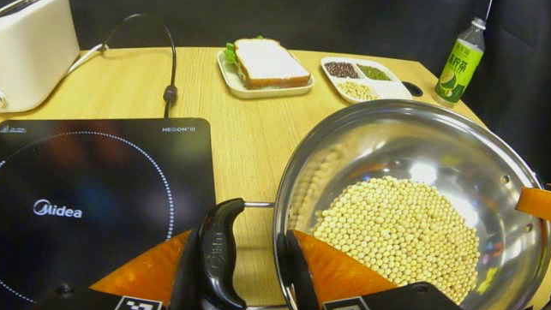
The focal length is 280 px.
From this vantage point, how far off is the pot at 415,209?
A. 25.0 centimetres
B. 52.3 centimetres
A. 25.0 centimetres
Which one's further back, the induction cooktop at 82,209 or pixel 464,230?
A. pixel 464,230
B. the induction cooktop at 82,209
A. pixel 464,230
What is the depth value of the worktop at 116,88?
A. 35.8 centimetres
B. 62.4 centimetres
A. 35.8 centimetres
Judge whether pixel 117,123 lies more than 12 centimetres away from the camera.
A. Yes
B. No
A. Yes
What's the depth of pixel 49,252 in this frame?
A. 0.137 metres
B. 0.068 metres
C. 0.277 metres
A. 0.137 metres
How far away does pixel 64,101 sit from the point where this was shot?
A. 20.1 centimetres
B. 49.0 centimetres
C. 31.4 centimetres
C. 31.4 centimetres
